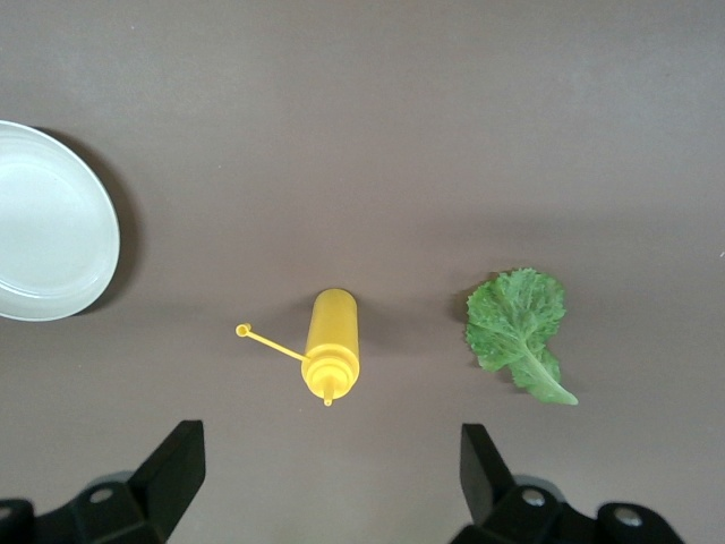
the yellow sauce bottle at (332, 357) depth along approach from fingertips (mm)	177
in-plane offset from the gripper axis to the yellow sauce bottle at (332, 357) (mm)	13 left / 26 down
